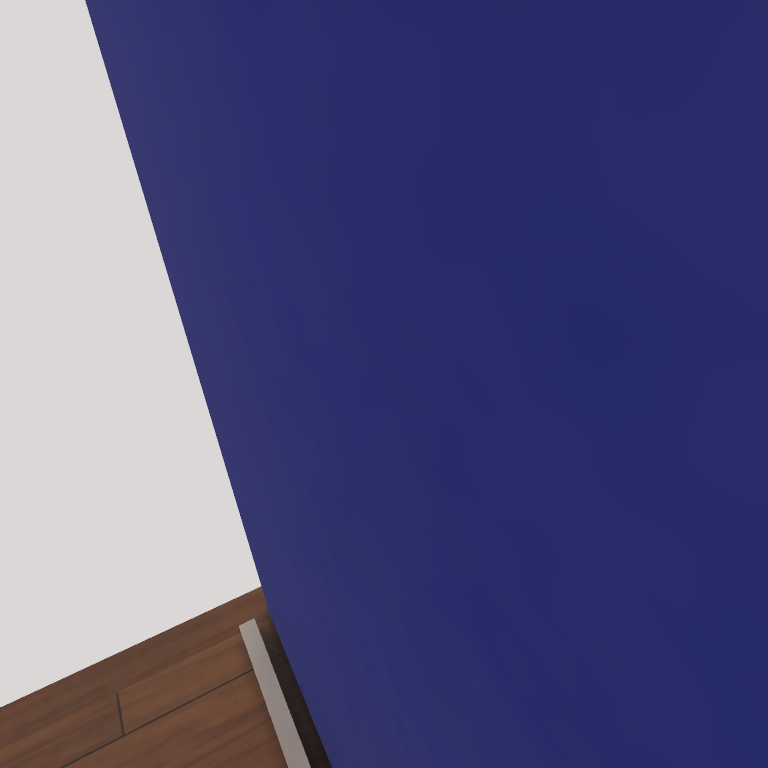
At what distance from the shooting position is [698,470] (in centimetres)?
10.1

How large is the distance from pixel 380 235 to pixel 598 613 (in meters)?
0.128

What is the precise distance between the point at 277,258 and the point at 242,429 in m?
0.486

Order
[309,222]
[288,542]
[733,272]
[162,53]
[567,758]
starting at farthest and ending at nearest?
[288,542], [162,53], [309,222], [567,758], [733,272]

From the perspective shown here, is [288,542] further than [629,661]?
Yes

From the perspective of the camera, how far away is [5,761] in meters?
1.525

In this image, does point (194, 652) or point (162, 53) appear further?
point (194, 652)

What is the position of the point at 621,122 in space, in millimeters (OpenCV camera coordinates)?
(39, -43, 92)

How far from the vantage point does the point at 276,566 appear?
3.252 ft

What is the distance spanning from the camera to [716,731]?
0.119 m

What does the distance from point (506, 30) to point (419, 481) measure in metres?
0.161

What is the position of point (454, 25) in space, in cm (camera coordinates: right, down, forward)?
(1.5, -7.6, 12.1)

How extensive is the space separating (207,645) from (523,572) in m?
1.849

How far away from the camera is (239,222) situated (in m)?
0.368

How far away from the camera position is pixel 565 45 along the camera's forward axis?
0.097 metres

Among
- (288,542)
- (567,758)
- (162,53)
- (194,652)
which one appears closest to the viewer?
(567,758)

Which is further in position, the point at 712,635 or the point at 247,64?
the point at 247,64

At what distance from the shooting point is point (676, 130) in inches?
3.32

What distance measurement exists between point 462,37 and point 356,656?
20.24 inches

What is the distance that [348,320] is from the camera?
24.1 centimetres

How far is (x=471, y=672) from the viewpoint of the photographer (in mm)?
247

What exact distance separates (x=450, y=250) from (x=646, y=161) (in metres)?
0.065

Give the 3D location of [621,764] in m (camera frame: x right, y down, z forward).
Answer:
(0.066, 0.106, 0.158)
